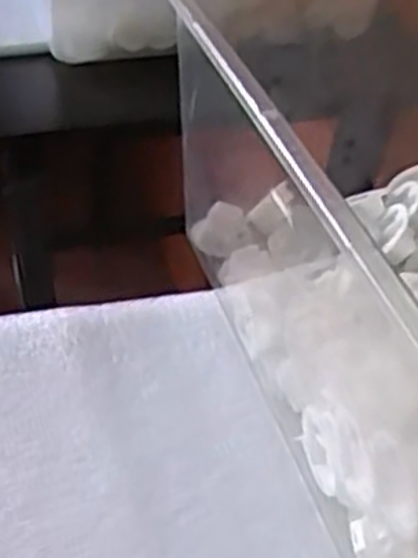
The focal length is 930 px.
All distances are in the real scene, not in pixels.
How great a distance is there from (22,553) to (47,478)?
34 mm

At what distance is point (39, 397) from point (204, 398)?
0.236ft

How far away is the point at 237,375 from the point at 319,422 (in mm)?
68

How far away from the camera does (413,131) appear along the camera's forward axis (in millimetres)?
685

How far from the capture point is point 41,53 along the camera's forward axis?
671 millimetres

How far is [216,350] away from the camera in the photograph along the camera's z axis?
43.9cm

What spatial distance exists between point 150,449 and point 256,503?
4.9 cm

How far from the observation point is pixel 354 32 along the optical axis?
724 mm

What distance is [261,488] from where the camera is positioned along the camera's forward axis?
38.7cm

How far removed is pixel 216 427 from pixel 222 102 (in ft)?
0.84

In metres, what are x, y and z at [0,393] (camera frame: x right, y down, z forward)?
(-0.090, 0.049, 0.408)

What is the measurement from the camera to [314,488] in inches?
15.29

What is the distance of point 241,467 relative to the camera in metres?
0.39

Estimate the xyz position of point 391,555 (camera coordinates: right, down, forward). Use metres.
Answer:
(0.063, 0.095, 0.335)

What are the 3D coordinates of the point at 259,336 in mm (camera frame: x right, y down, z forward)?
(23, 26, 429)

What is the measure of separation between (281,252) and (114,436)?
0.468ft

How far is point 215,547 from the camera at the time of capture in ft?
1.19

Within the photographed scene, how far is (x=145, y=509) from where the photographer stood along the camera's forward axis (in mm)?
373
